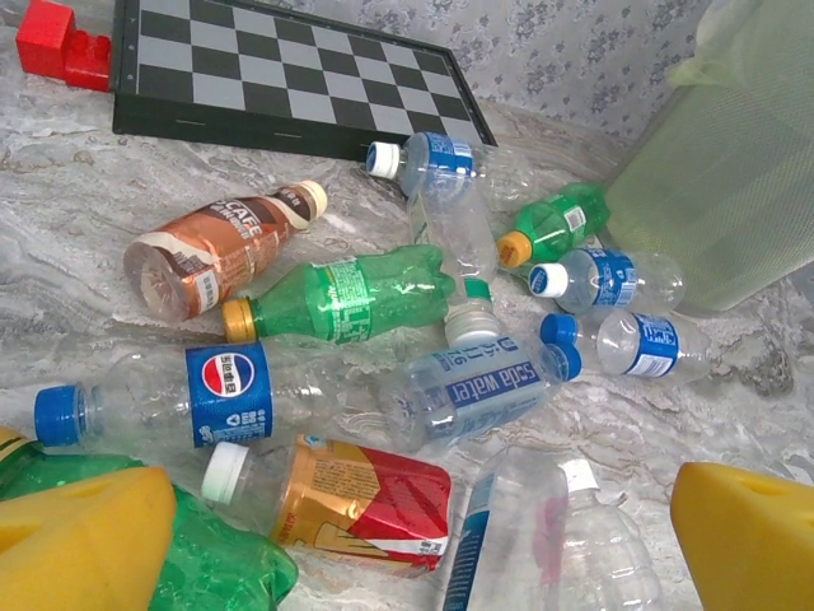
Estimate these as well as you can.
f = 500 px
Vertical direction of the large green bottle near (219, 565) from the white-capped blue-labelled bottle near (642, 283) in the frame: down
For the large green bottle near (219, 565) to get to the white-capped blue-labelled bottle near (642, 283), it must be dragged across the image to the right.
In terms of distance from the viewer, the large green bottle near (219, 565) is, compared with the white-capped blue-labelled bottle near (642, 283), closer.
